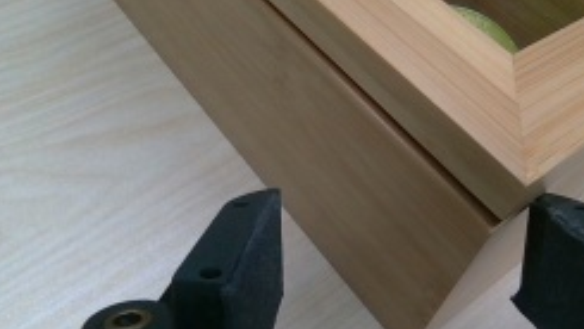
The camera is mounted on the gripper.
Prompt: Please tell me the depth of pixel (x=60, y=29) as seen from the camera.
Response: Close to 9.3 inches.

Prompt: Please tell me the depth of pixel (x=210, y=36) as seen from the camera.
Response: Close to 6.7 inches.

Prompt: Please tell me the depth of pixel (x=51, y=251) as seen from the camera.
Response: Close to 6.7 inches.

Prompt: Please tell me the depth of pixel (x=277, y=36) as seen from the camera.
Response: Close to 5.2 inches.

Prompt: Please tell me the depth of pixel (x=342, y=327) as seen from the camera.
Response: Close to 6.1 inches.

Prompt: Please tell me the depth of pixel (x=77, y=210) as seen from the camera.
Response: Close to 7.1 inches.

